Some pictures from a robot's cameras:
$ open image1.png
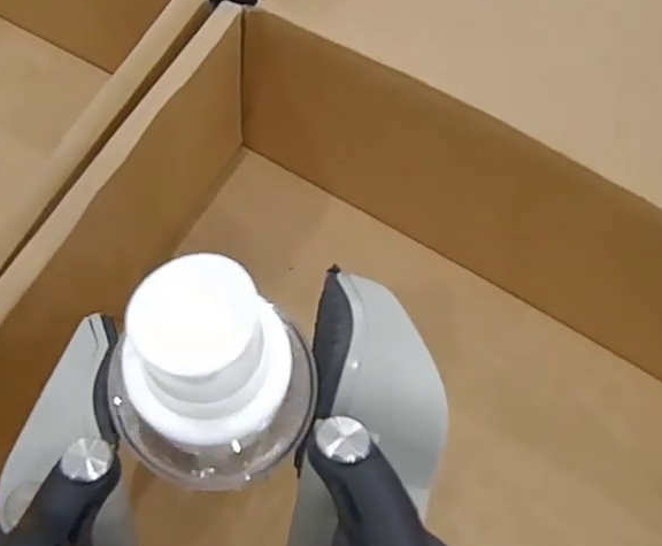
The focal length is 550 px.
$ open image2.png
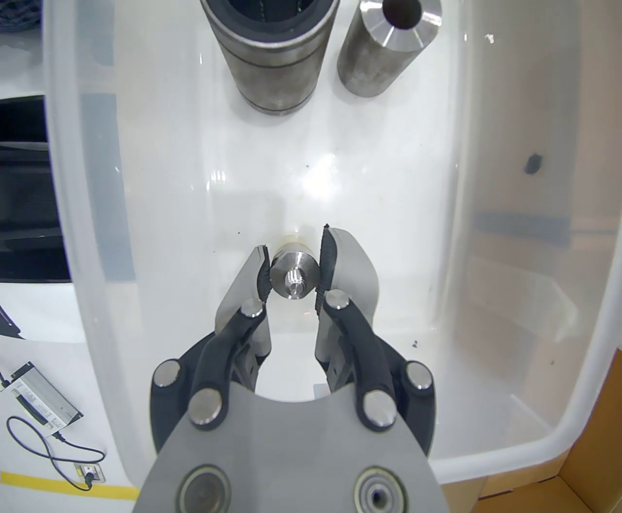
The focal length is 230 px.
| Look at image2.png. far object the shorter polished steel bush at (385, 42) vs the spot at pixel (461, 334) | spot at pixel (461, 334) |
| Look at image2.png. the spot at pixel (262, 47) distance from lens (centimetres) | 7.7 |
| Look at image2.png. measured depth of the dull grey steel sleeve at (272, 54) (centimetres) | 8.0 |
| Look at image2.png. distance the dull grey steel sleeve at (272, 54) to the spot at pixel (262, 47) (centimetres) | 0.4 |
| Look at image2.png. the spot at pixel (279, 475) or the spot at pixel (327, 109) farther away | spot at pixel (327, 109) |
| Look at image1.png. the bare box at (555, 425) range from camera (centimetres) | 20.5 |
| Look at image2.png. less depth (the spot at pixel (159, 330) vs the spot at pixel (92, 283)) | spot at pixel (92, 283) |
